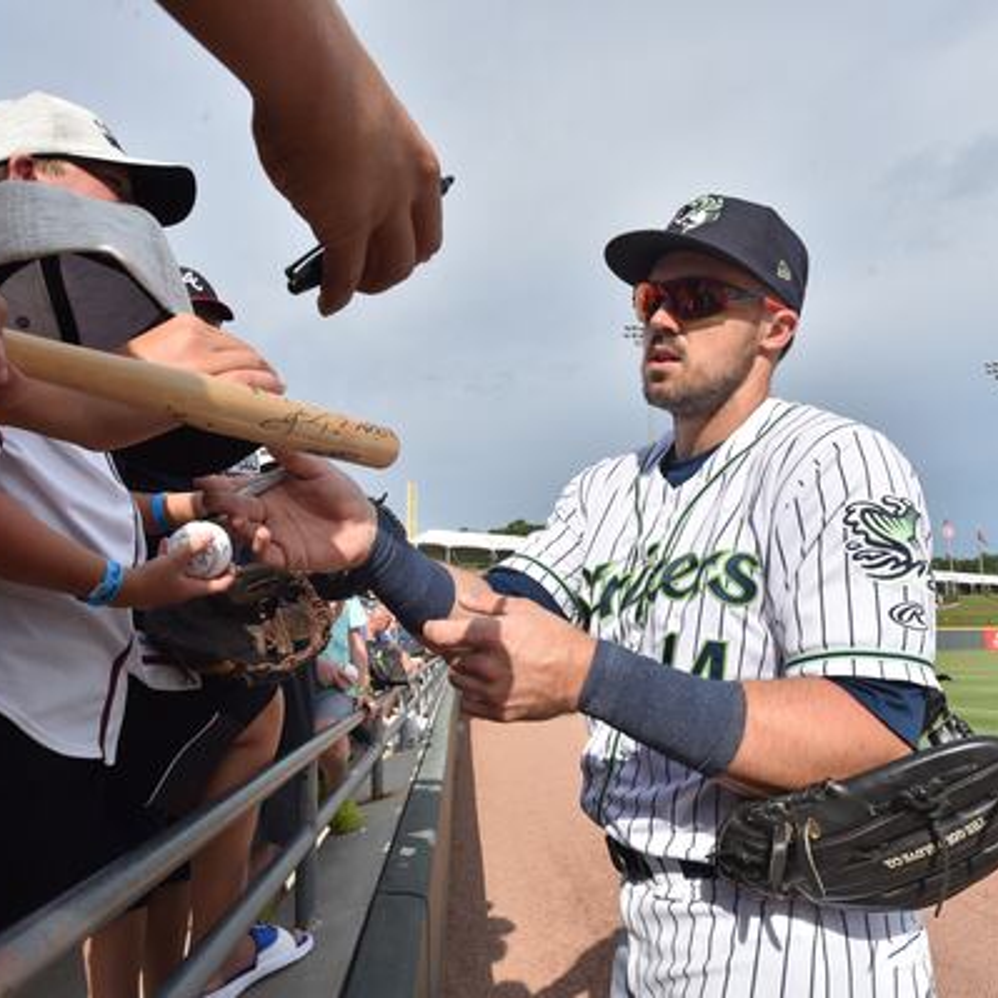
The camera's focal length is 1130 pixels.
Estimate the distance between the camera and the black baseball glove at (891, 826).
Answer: 38.8 inches or so.
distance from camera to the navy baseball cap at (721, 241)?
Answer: I'd say 48.6 inches.
